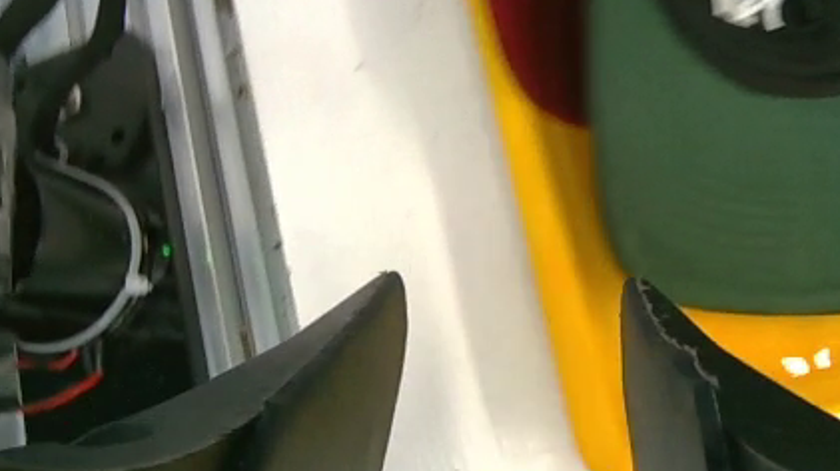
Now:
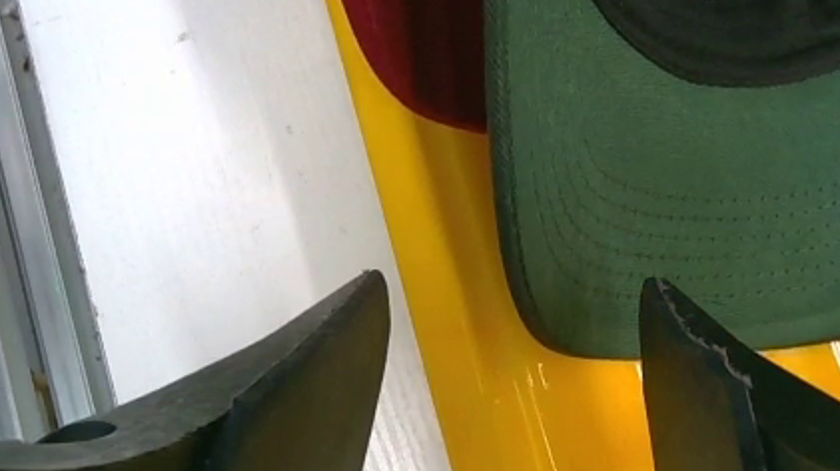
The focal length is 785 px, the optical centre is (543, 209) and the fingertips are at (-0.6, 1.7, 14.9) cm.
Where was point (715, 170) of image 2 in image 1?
[774, 164]
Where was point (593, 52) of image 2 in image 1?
[672, 73]
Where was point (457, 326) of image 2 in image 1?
[568, 281]
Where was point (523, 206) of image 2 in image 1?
[614, 193]
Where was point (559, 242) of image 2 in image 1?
[644, 220]
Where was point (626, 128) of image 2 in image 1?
[700, 131]
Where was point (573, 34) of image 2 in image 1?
[655, 59]
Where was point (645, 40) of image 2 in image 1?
[715, 63]
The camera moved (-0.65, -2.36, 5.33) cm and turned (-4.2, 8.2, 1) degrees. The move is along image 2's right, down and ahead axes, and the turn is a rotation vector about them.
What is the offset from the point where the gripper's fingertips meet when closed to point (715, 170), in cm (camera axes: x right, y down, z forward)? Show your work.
In image 1: (774, 164)
Lens distortion: small
Corrected for the turn = (774, 164) rotated by (4.2, -8.2, -1) degrees = (656, 105)
Disparity in y = 105 − 170 = -65 px
Pixels from centre = 105 − 209 = -104 px
Depth = (focal length × move down − pixels from centre × move ahead) ÷ disparity = (785 × (-2.36) − (-104) × 5.33) ÷ (-65) = (-1852.6 − (-554.32)) ÷ (-65) = -1298.28 ÷ (-65) = 20.0 cm
Right of the camera = (x − centre x) × depth ÷ focal length = (715 − 543) × 20.0 ÷ 785 = 4.4 cm
Down from the camera = (y − centre y) × depth ÷ focal length = (170 − 209) × 20.0 ÷ 785 = -1.0 cm
Offset = (right, down, depth) − fingertips = (4.4, -1.0, 20.0) − (-0.6, 1.7, 14.9) = (5.0, -2.7, 5.1) cm
Between the fingers? no
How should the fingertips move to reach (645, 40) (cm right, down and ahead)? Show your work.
In image 1: (715, 63)
Lens distortion: small
Corrected for the turn = (715, 63) rotated by (4.2, -8.2, -1) degrees = (599, 4)
Disparity in x = 599 − 645 = -46 px
Pixels from centre = 599 − 543 = 56 px
Depth = (focal length × move right − pixels from centre × move ahead) ÷ disparity = (785 × (-0.65) − 56 × 5.33) ÷ (-46) = (-510.25 − 298.48) ÷ (-46) = -808.73 ÷ (-46) = 17.6 cm
Right of the camera = (x − centre x) × depth ÷ focal length = (645 − 543) × 17.6 ÷ 785 = 2.3 cm
Down from the camera = (y − centre y) × depth ÷ focal length = (40 − 209) × 17.6 ÷ 785 = -3.8 cm
Offset = (right, down, depth) − fingertips = (2.3, -3.8, 17.6) − (-0.6, 1.7, 14.9) = (2.9, -5.5, 2.7) cm
Between the fingers? no
